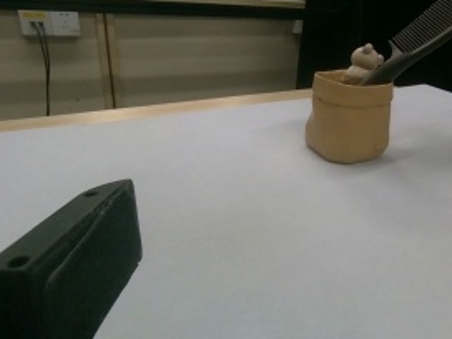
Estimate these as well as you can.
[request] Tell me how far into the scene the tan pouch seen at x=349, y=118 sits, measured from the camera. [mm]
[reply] 328 mm
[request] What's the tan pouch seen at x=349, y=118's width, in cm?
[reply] 7.7 cm
